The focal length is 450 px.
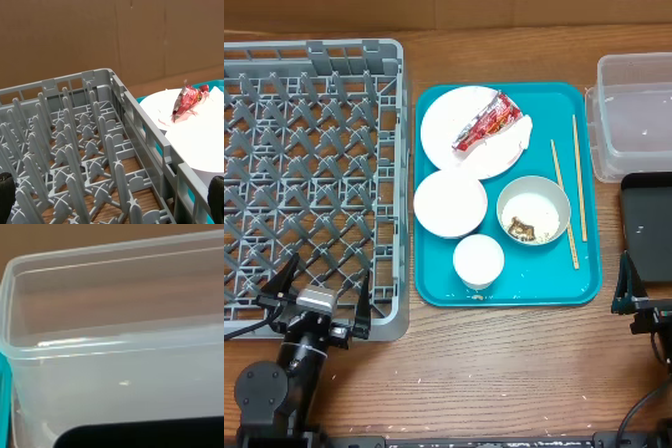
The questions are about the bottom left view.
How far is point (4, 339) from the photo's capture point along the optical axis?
0.304 m

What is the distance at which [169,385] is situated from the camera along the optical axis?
1.080 ft

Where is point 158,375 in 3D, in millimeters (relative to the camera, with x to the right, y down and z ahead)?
(28, 26, 322)

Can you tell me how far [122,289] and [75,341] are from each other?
0.233 feet

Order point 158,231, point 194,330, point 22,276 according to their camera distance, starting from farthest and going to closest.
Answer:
point 158,231, point 194,330, point 22,276

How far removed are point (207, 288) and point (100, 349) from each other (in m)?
0.227

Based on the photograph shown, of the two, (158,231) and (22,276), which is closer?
(22,276)

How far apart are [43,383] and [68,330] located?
7.52 inches

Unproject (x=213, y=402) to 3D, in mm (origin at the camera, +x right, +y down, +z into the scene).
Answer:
(67, 46, 349)

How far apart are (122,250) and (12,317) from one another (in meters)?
0.146

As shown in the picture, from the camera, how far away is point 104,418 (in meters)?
0.331

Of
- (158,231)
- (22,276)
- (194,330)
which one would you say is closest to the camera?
(22,276)

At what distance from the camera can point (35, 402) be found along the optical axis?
31.3 cm

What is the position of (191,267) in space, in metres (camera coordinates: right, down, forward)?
(0.074, -0.067, 0.476)

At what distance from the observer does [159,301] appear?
494 millimetres

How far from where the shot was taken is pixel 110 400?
32.3 centimetres

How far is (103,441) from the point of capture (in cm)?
31.9

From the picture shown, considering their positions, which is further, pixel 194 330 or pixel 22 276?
pixel 194 330

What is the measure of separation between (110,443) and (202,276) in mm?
228

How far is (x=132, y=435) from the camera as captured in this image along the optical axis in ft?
1.046

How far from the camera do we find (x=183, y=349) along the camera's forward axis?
315 mm

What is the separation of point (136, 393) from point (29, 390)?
7.2 centimetres
